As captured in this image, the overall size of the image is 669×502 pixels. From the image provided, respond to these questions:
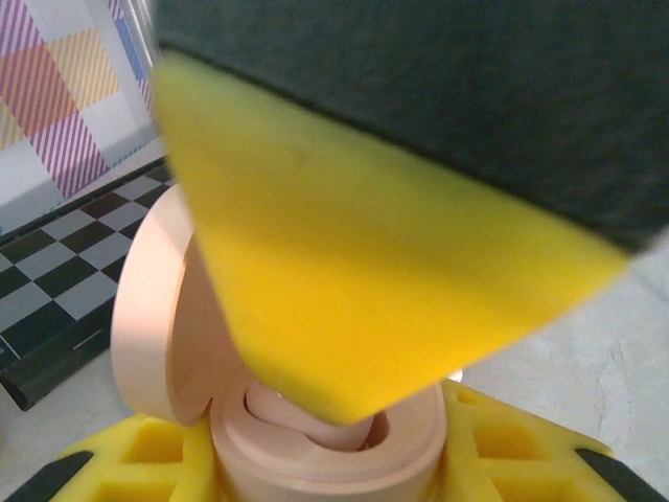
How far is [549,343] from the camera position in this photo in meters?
0.294

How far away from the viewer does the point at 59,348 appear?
29.4 centimetres

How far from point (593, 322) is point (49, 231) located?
0.487m

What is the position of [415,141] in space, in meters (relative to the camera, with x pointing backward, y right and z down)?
(-0.030, 0.006, -0.008)

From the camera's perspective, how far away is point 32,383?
11.29 inches

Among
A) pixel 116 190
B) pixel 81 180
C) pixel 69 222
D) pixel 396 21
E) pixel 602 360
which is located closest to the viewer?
pixel 396 21

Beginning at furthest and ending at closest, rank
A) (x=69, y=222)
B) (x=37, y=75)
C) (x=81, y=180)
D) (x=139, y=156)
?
(x=139, y=156) → (x=81, y=180) → (x=37, y=75) → (x=69, y=222)

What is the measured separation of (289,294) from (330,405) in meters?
0.015

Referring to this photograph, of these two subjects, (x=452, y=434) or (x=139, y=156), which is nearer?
(x=452, y=434)

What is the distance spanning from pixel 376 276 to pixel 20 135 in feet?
2.035

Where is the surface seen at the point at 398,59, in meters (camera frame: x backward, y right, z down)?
(-0.029, 0.005, -0.014)

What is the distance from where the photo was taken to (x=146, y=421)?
67 mm

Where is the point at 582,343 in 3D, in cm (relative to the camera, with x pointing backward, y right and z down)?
(-29.2, 18.2, 6.5)

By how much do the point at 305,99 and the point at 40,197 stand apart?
2.063ft

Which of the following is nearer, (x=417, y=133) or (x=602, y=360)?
(x=417, y=133)

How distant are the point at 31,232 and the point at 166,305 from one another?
1.467 ft

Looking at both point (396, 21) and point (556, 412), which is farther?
point (556, 412)

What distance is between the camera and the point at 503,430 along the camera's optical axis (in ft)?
0.217

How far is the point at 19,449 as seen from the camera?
0.269 m

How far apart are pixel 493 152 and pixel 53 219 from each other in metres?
0.487

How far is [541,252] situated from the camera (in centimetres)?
3.0

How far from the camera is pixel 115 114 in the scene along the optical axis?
0.632 m

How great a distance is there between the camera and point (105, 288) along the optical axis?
32.5 cm
